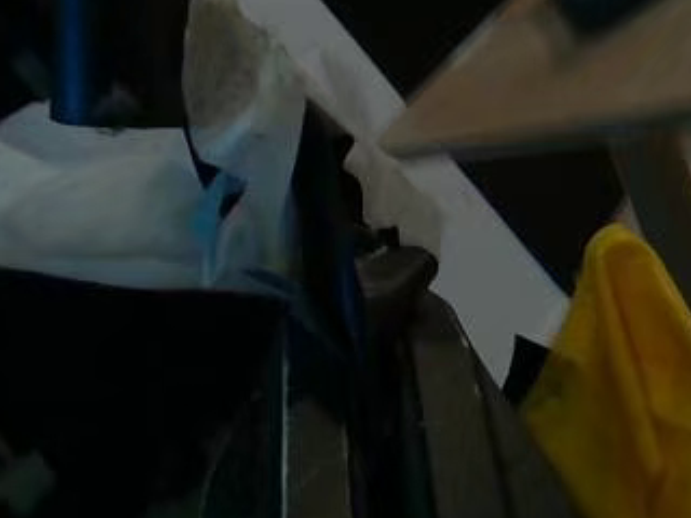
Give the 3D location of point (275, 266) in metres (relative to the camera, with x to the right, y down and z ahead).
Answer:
(-0.007, 0.001, 0.092)

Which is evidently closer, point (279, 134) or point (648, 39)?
point (279, 134)

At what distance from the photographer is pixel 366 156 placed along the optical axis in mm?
108

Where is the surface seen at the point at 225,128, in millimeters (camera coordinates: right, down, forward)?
(-13, -15, 96)

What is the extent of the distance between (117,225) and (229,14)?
0.029 metres

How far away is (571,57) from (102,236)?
0.553m

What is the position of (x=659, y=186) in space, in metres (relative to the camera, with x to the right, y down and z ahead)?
(0.235, -0.055, 0.671)

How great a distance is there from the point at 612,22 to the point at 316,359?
0.556 metres

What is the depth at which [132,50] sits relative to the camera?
9.5cm

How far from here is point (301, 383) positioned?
0.081m

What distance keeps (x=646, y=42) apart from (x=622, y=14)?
51mm

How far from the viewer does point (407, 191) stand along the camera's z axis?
0.388 feet

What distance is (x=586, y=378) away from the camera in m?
0.100

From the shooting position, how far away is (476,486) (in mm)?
75

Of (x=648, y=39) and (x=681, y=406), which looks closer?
(x=681, y=406)

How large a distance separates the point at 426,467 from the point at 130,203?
4.7 cm

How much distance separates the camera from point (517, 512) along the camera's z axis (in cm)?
7.5

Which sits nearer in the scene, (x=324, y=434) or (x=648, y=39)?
(x=324, y=434)

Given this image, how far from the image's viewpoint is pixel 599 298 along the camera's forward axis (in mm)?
107

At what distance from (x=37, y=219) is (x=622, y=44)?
0.519 m

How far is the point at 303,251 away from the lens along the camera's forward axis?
3.63 inches
